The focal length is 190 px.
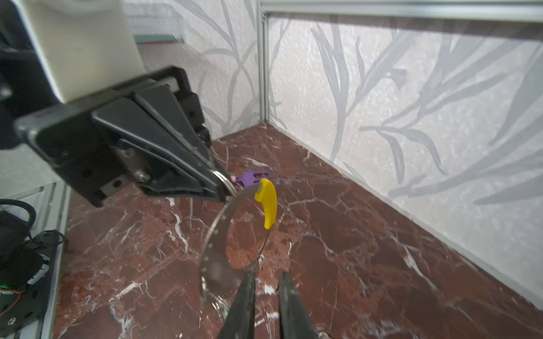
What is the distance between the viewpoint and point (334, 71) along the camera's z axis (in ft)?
1.79

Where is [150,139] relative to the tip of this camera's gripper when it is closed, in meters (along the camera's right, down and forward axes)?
(-0.060, -0.067, 0.008)

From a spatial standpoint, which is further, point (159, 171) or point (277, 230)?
point (277, 230)

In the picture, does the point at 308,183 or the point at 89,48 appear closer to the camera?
the point at 89,48

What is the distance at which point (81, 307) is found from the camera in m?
0.35

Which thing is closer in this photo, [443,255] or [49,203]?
[443,255]

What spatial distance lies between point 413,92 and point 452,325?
1.339ft

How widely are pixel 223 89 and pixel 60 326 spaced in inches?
28.38

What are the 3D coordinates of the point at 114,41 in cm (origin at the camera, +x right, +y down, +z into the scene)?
(-9.1, -7.3, 11.5)

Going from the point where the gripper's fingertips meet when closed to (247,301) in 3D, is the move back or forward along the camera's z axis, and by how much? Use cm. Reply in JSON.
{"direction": "back", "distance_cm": 2.3}

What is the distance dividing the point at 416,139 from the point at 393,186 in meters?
0.13

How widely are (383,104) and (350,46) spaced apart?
0.531 ft

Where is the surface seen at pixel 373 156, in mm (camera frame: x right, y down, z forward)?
(308, -38, 537)

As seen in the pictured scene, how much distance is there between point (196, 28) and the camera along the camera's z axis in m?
0.61

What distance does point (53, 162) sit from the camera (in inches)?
4.04

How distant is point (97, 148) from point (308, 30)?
63.3 cm

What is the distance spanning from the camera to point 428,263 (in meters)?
0.39

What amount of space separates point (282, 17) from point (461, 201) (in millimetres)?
681

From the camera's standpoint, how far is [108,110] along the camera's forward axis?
10.5 centimetres

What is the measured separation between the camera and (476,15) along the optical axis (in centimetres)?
28.2

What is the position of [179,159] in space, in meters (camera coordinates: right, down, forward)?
(-0.045, -0.006, 0.101)

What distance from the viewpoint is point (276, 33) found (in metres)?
0.67

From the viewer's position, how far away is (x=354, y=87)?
0.52 m

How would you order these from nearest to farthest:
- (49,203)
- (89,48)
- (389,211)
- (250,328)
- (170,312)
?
(250,328), (89,48), (170,312), (389,211), (49,203)

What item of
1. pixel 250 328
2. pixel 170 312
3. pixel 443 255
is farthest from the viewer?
pixel 443 255

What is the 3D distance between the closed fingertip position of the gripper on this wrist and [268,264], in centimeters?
32.7

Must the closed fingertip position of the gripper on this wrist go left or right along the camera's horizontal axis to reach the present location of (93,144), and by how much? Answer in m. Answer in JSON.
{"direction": "left", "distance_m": 0.100}
